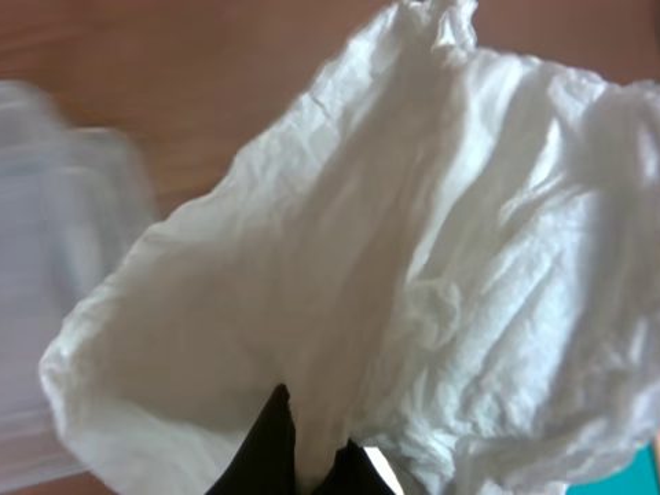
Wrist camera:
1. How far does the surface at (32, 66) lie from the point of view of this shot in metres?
0.296 m
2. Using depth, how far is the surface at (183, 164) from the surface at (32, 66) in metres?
0.126 m
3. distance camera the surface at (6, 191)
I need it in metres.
0.288 m
